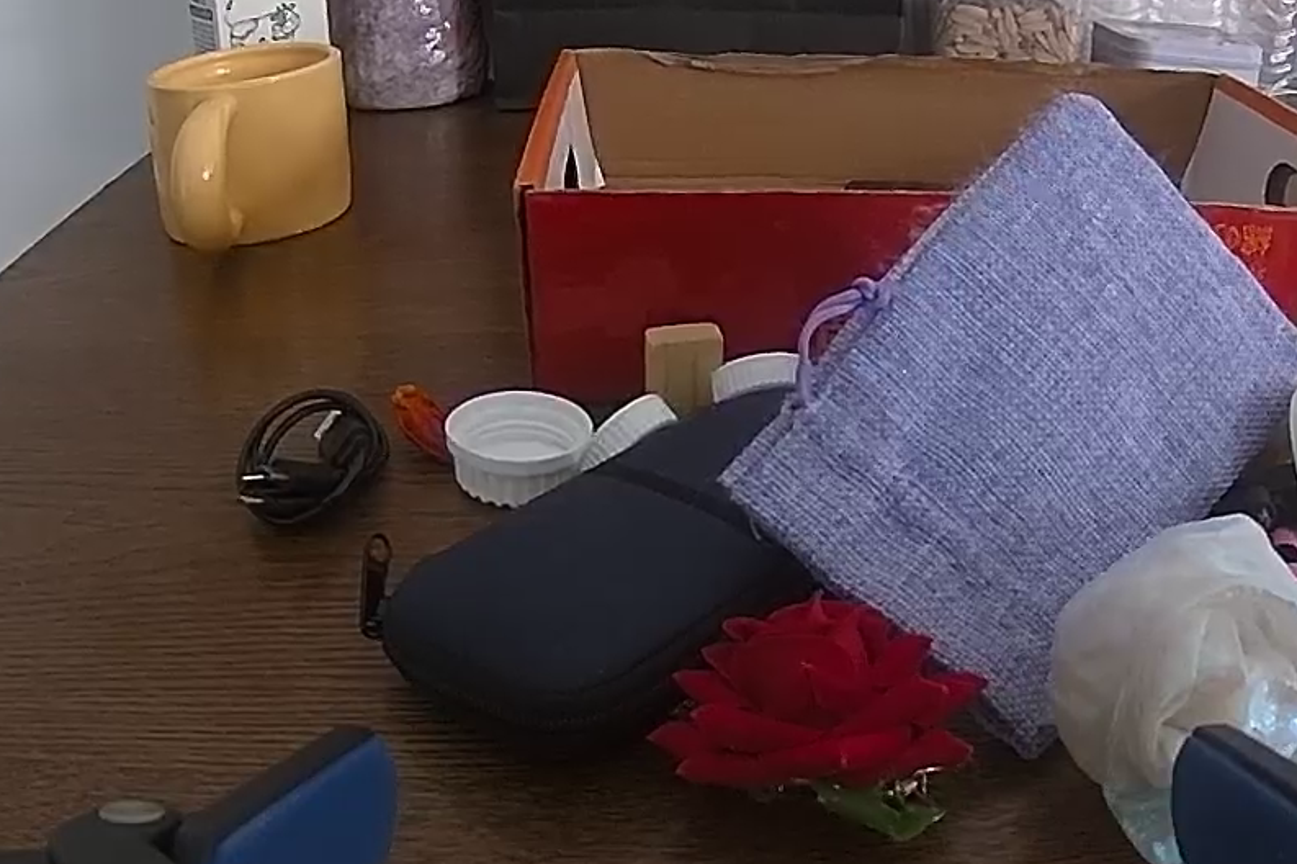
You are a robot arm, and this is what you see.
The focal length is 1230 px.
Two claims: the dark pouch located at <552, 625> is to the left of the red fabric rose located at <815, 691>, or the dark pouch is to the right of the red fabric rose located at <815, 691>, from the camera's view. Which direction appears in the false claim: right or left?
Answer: Right
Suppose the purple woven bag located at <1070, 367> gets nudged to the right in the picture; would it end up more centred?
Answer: No
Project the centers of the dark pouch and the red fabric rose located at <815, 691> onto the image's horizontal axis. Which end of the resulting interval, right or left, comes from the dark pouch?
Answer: Left
